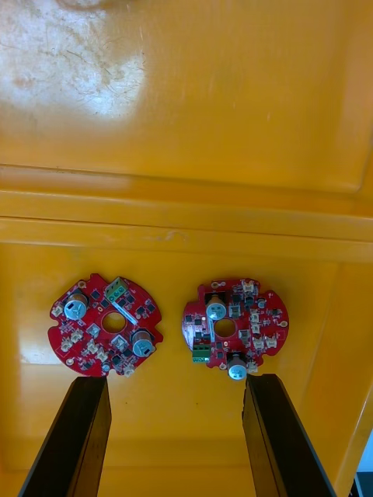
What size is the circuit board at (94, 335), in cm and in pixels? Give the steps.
Actual span ≈ 9.1 cm
Endpoints: (66, 364), (142, 288)
Span in the image = sqrt((142 - 66)^2 + (364 - 288)^2) = 107 px
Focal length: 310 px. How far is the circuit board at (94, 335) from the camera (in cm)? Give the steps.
Distance = focal length * actual span / span in the image = 310 * 9.1 / 107 = 26.4 cm
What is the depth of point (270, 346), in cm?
26.2
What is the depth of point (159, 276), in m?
0.253
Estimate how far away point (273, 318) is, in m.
0.258
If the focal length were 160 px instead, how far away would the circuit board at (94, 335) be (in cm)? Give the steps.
Distance = focal length * actual span / span in the image = 160 * 9.1 / 107 = 13.6 cm
